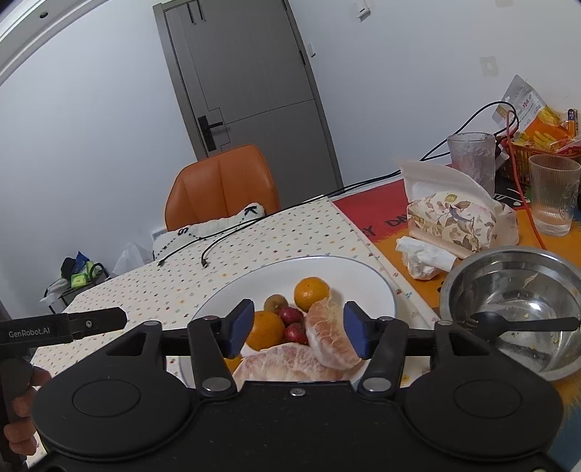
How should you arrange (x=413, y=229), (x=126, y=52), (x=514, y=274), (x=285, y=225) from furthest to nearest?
(x=126, y=52) > (x=285, y=225) > (x=413, y=229) > (x=514, y=274)

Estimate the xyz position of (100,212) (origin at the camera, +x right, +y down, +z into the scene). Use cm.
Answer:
(-134.3, -17.4, 159.3)

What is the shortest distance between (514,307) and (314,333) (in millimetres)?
181

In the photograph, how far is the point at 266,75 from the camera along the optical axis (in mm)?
1546

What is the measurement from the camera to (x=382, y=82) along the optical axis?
94.0cm

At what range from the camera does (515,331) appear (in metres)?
0.17

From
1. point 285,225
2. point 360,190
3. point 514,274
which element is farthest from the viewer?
point 360,190

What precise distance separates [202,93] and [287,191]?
87.8cm

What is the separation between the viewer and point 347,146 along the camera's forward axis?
1565 millimetres

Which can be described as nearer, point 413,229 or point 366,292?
point 366,292

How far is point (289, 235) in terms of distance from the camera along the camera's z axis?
1.626 feet

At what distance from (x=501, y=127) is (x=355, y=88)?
878 mm

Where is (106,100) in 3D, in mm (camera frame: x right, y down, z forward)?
(-1233, -904, 1349)

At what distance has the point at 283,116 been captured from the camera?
5.456 feet

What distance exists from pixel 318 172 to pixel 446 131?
3.837ft

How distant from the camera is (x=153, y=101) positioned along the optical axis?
1450mm

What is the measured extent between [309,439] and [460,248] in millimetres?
299

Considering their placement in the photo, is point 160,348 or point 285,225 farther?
point 285,225

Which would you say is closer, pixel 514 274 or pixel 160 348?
pixel 160 348

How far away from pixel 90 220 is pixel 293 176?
1510mm

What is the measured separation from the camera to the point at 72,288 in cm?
147.4

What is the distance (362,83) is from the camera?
1.09m

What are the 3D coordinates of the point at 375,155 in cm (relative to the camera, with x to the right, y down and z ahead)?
(41.5, -39.8, 126.0)
